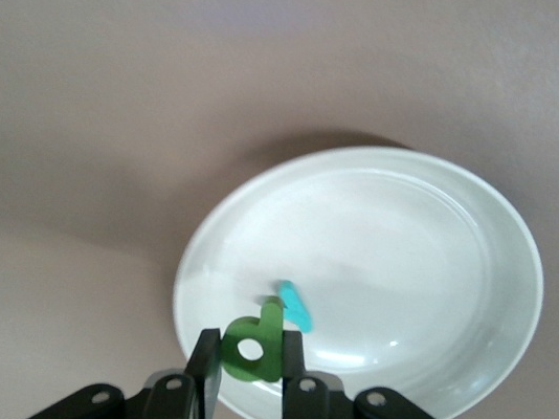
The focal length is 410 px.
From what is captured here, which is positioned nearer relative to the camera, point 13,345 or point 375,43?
point 375,43

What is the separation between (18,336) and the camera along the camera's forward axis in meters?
0.262

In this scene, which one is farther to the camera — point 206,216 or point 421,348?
point 421,348

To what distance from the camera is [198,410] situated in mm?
123

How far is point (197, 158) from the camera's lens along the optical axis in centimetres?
21.1

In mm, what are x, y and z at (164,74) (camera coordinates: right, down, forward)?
(-55, -65, 194)

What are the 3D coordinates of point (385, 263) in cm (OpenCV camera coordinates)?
(6.0, 3.1, 23.0)

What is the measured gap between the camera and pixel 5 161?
0.213 metres

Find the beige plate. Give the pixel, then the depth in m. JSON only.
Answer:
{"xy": [467, 268], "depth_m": 0.227}

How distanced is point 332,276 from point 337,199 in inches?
1.90

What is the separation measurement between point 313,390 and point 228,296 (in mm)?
127

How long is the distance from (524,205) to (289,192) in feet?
0.425

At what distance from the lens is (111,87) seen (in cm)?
19.7

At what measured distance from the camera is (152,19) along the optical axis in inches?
7.24

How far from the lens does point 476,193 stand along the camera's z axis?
196 mm

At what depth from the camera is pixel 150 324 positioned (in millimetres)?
256

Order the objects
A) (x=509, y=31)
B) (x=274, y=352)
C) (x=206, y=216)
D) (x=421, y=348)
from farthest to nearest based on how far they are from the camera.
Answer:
1. (x=421, y=348)
2. (x=206, y=216)
3. (x=509, y=31)
4. (x=274, y=352)

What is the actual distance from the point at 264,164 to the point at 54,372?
20.8 centimetres
